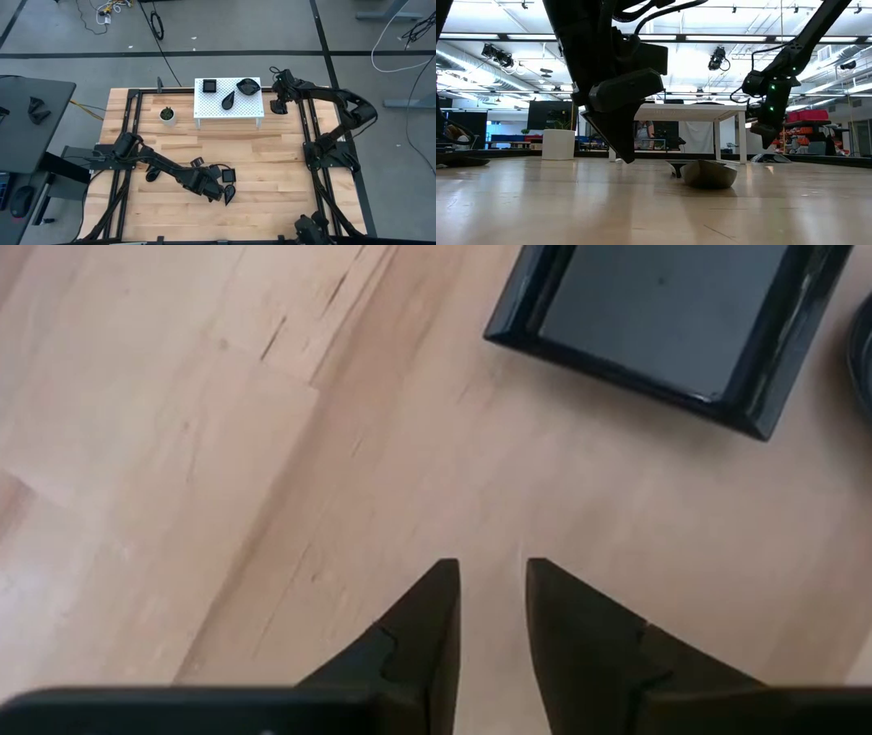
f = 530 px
Prompt: Farther one, the square plate located at (671, 281) or the spot at (210, 642)?
Response: spot at (210, 642)

Prompt: Farther one, the spot at (53, 447) or the spot at (711, 257)?
Response: spot at (53, 447)

Prompt: Farther one, the spot at (98, 448) or the spot at (490, 456)?
Response: spot at (98, 448)

Prompt: If you measured straight from the square plate located at (671, 281) to the spot at (711, 257) with a ruler, what would you get, in cm? A rough figure will do.
Response: 1

Prompt: How far from the spot at (53, 447) is the spot at (490, 456), in cm? A rough figure will do.
Response: 13

